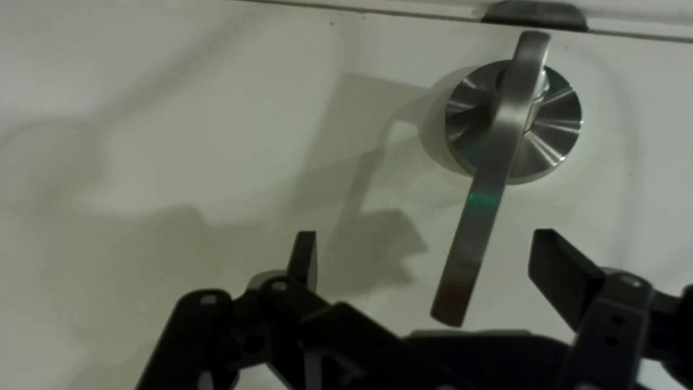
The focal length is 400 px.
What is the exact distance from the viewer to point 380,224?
0.226 m

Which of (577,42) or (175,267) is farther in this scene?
(175,267)

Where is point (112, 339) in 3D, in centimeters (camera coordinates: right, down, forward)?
(-14.7, 8.9, 24.7)

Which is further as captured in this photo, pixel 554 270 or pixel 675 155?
pixel 675 155

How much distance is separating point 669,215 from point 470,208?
11.6 centimetres

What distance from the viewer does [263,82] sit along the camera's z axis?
0.898 ft

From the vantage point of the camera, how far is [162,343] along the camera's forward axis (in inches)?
3.59

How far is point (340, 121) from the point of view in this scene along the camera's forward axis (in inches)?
9.88

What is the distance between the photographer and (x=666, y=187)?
0.640 feet

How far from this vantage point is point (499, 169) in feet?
0.502

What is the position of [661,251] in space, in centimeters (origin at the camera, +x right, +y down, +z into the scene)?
(14.8, 2.6, 18.9)

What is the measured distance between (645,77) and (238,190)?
0.240 meters

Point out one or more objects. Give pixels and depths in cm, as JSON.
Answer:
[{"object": "lever", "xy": [481, 200], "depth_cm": 15.1}]

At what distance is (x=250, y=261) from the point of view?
0.240 m

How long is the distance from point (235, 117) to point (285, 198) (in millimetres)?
72

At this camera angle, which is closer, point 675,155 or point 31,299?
point 675,155

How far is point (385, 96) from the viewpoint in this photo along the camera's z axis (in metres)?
0.247

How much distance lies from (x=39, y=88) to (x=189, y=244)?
0.210 meters
